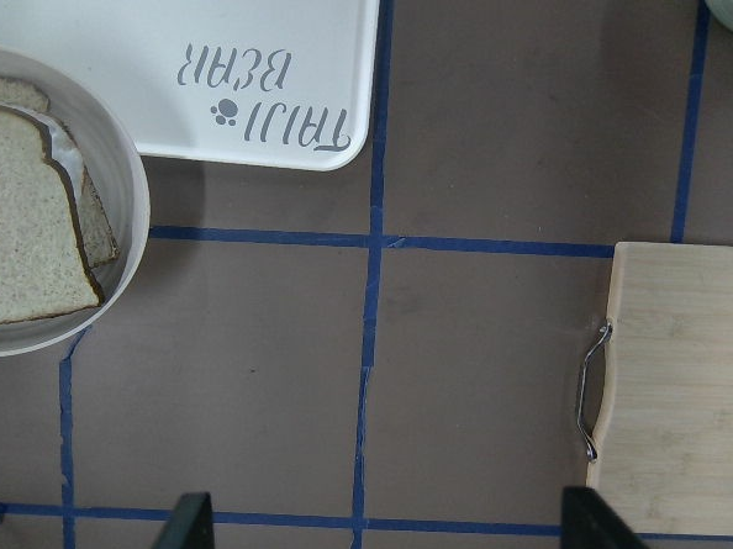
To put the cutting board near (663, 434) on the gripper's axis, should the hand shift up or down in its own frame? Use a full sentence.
In the gripper frame, pointing straight at the cutting board near (663, 434) requires the gripper to move down.
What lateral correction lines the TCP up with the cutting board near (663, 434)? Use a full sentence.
The side offset from the fingertips to the cutting board near (663, 434) works out to 24.5 cm to the right.
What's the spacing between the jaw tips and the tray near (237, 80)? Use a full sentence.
The tray near (237, 80) lies roughly 35.5 cm from the fingertips.
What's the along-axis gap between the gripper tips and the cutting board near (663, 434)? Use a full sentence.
The approach-axis offset between the TCP and the cutting board near (663, 434) is 29.1 cm.
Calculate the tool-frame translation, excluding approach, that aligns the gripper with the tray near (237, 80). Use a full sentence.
The alignment correction needed for the tray near (237, 80) in gripper coordinates is 8.9 cm to the left and 18.7 cm up.
